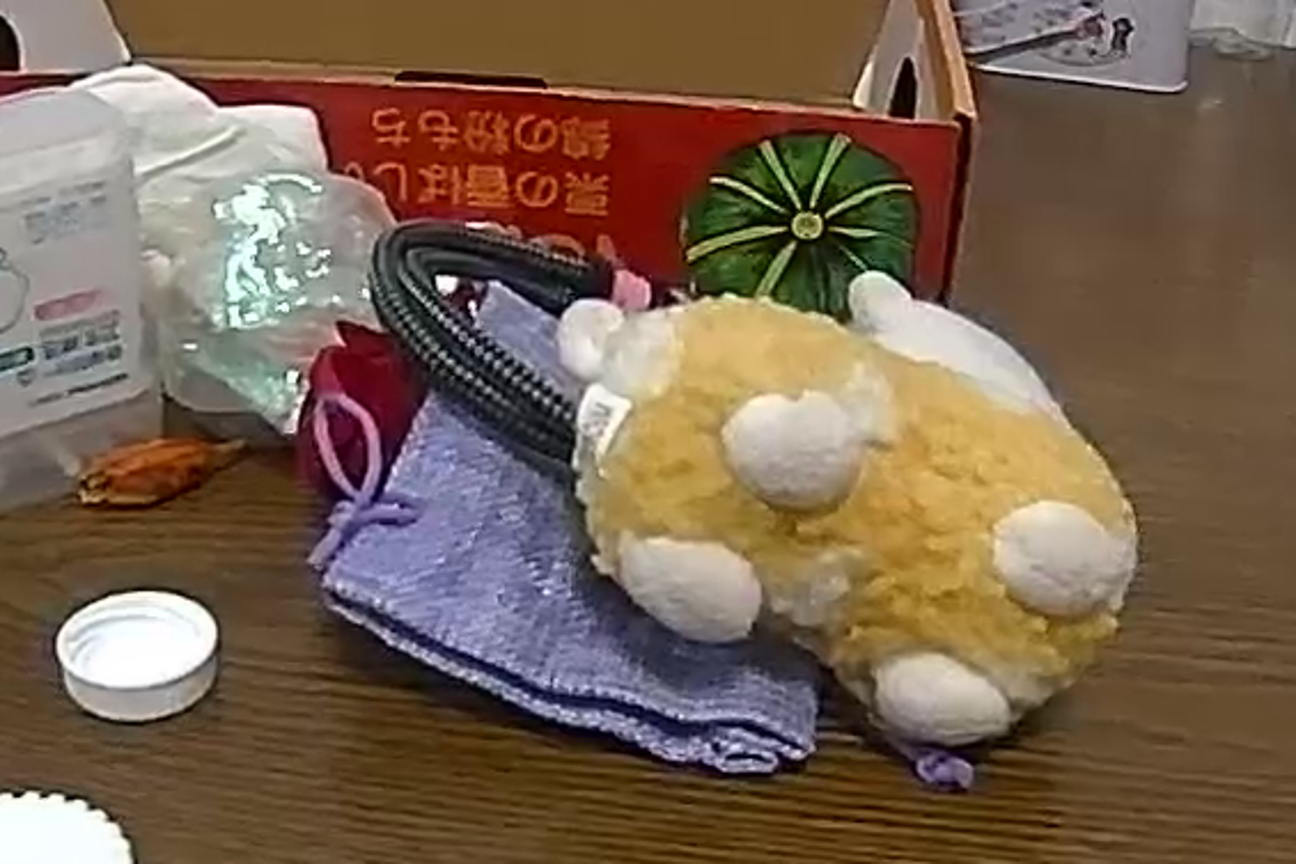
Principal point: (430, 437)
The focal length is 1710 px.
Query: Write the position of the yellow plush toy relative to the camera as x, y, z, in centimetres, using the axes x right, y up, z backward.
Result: 7.5, -0.2, -27.2
